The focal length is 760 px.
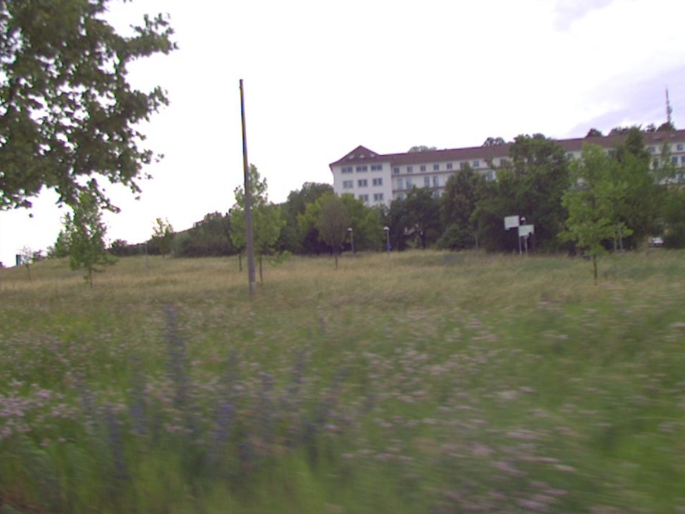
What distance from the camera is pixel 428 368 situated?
536 cm

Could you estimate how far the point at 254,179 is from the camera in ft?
140

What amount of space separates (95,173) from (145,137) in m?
2.33

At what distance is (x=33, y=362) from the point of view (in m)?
6.47

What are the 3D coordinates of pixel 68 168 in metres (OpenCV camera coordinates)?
(-5.17, -1.62, 14.37)

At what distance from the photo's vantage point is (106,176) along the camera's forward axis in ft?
47.1

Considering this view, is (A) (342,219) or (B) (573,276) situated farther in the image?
(A) (342,219)

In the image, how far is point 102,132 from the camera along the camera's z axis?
48.0 feet

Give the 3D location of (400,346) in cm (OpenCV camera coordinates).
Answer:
(52, 79, 678)

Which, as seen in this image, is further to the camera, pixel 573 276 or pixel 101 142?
pixel 573 276

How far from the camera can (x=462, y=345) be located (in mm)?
6807

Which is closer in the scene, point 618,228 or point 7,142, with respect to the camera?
point 7,142

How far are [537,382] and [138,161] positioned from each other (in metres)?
13.5

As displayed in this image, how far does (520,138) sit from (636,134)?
35.1ft

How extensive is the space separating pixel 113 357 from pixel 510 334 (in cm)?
366

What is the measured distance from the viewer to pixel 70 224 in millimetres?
56381

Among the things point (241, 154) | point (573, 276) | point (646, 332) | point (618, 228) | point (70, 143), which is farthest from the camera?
point (241, 154)

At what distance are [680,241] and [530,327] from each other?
2687 inches

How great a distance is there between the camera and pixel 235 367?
6481mm

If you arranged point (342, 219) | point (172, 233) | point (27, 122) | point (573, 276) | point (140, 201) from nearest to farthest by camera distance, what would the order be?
1. point (27, 122)
2. point (140, 201)
3. point (573, 276)
4. point (342, 219)
5. point (172, 233)

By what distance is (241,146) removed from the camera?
37.0 metres

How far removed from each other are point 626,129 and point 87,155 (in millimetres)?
65237

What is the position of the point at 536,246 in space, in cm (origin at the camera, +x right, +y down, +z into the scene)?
(1871, -95, 7261)
